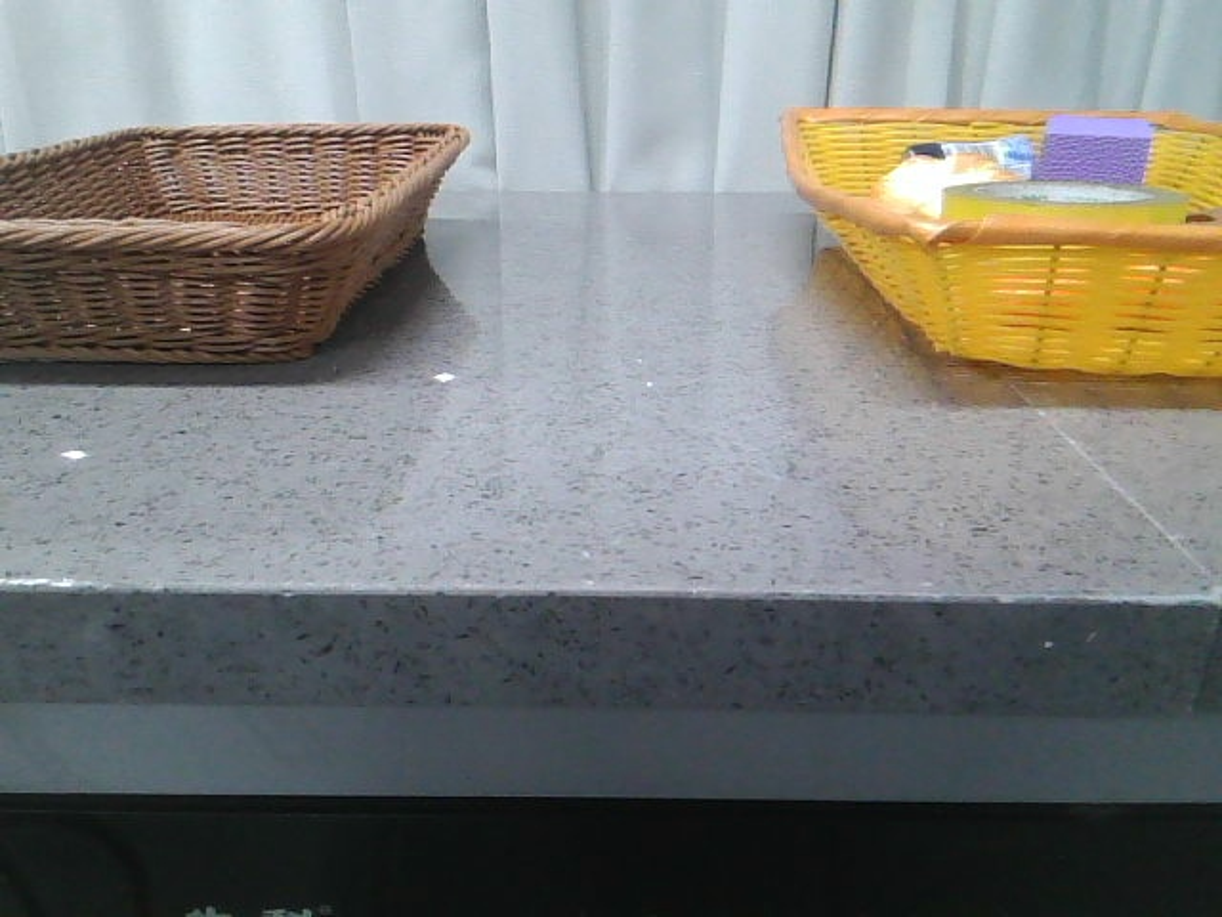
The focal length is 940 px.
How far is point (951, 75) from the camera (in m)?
0.820
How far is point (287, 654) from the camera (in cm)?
26.1
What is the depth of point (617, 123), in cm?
81.2
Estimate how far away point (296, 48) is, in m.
0.818
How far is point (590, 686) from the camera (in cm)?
26.3
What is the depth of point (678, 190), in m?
0.844
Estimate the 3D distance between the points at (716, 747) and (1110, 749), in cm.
12.3
